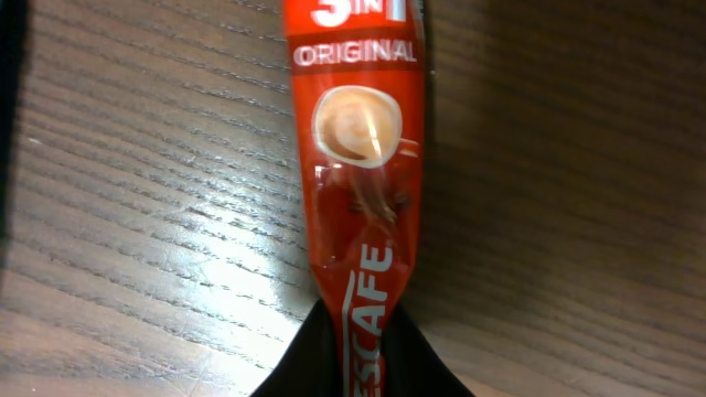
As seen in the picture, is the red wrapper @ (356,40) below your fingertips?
No.
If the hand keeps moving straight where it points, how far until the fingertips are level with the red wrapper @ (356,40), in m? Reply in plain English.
The red wrapper @ (356,40) is 0.005 meters ahead.
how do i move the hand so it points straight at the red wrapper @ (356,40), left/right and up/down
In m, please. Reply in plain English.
0.002 meters to the right and 0.070 meters up, roughly.
